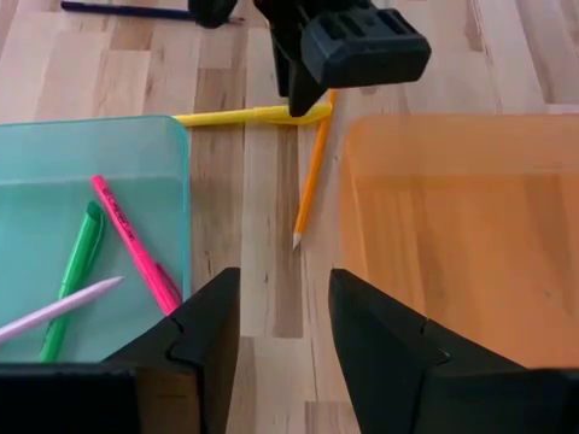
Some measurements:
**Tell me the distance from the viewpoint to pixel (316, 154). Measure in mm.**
317

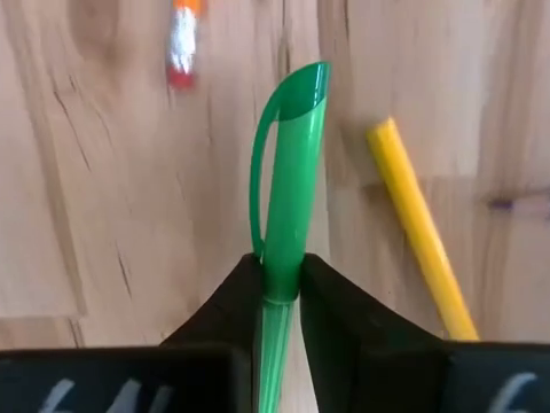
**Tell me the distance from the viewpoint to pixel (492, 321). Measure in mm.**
122

